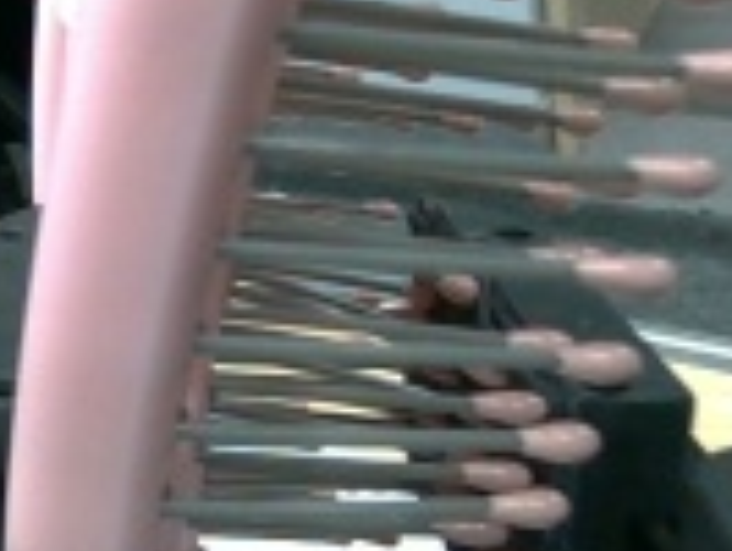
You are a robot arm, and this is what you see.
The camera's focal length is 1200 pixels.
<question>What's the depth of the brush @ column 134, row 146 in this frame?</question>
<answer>Measured from the camera, the brush @ column 134, row 146 is 5.9 centimetres away.</answer>
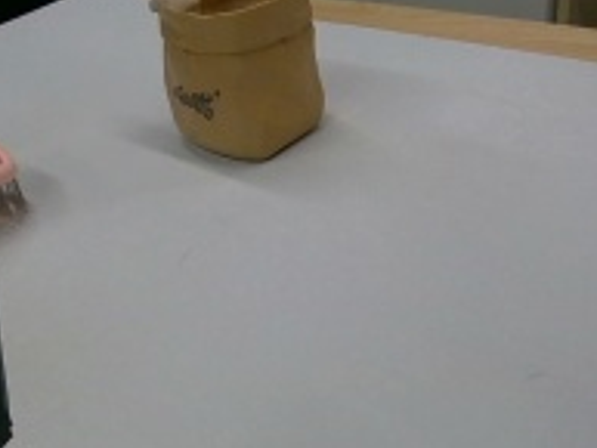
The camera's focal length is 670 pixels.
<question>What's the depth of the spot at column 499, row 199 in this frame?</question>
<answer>Measured from the camera, the spot at column 499, row 199 is 28.9 centimetres away.</answer>
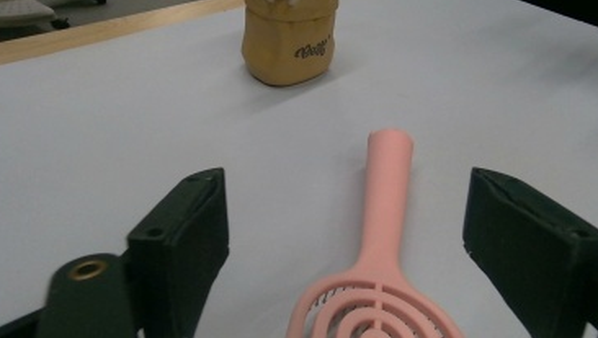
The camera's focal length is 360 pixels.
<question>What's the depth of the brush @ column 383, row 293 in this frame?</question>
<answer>Measured from the camera, the brush @ column 383, row 293 is 16.0 centimetres away.</answer>
